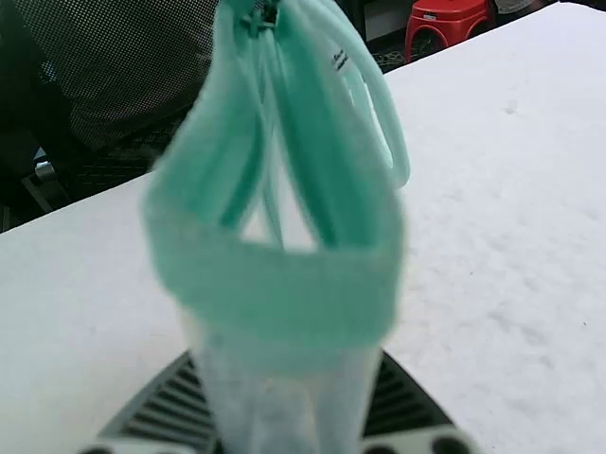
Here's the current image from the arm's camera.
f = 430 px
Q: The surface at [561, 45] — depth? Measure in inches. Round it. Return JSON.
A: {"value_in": 21}
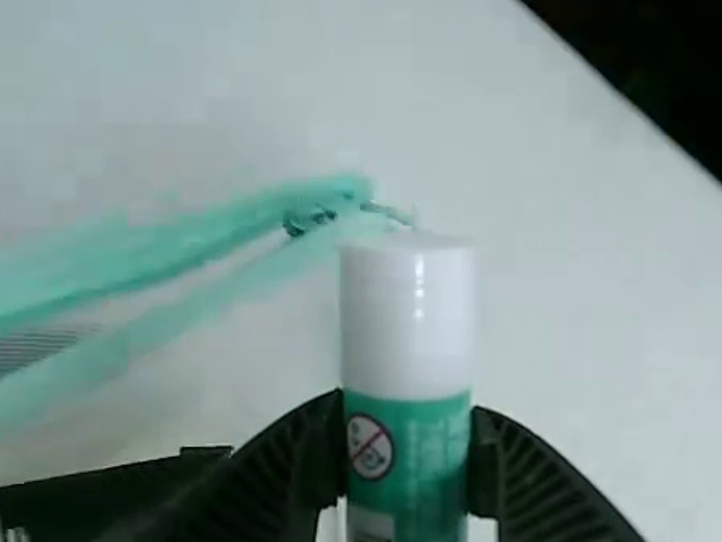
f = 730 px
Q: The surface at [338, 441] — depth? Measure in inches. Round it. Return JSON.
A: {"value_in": 5}
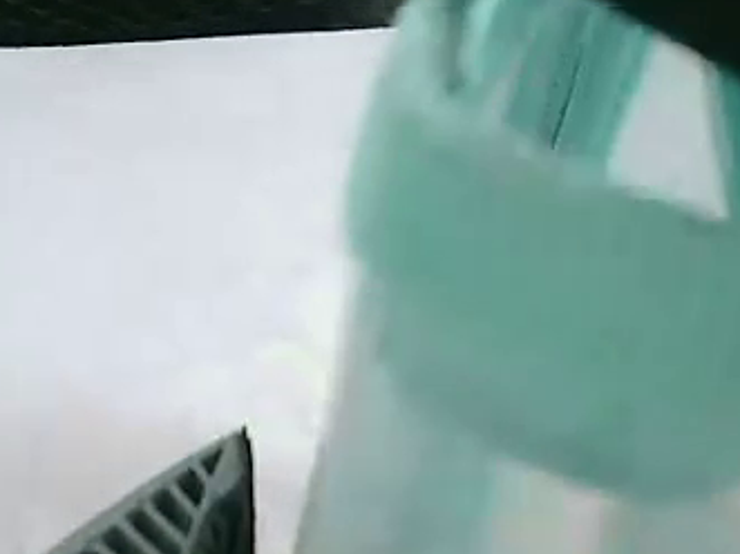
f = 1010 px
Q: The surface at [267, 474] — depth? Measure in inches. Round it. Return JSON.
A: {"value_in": 12}
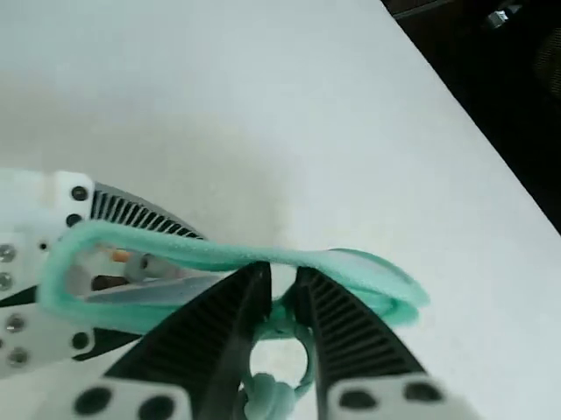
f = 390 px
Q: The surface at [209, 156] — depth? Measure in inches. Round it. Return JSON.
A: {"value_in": 13}
